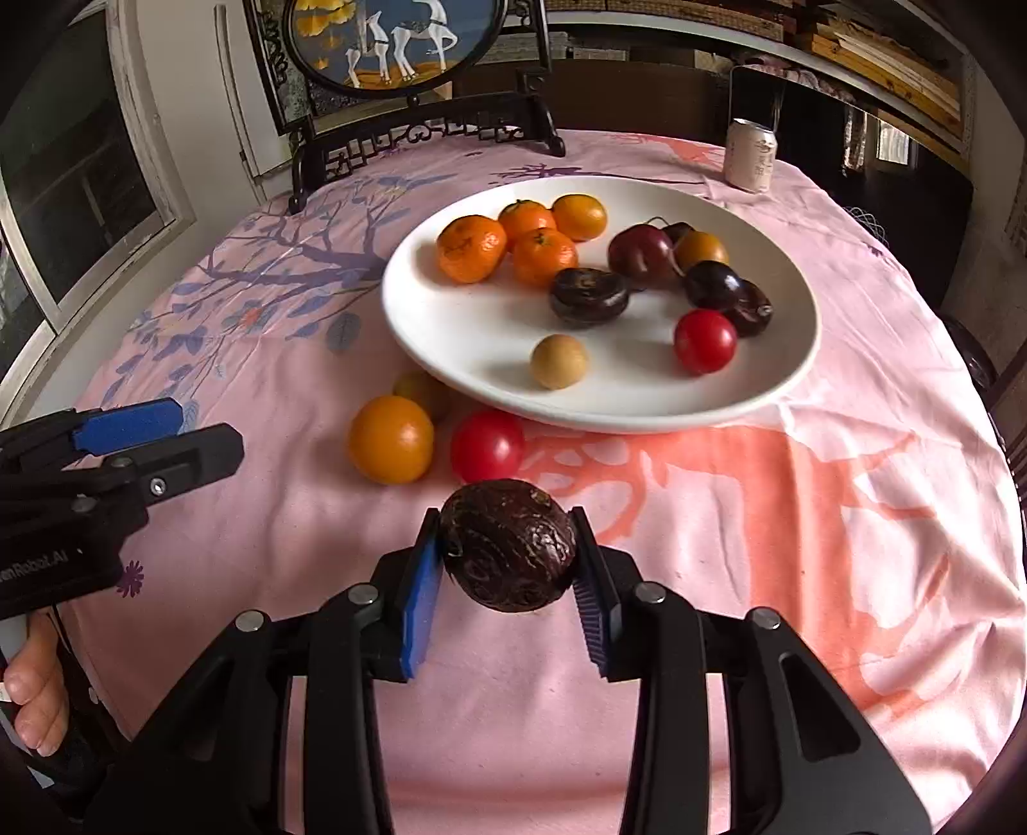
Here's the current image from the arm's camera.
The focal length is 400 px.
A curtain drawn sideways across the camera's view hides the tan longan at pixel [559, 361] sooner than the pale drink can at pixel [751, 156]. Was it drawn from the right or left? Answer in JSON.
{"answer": "left"}

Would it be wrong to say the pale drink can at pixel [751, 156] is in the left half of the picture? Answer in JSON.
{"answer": "yes"}

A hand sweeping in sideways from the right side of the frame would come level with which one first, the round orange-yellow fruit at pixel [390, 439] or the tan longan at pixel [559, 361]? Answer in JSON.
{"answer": "the tan longan"}

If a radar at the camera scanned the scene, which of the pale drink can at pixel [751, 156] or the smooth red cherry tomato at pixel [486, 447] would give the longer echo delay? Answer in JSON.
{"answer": "the pale drink can"}

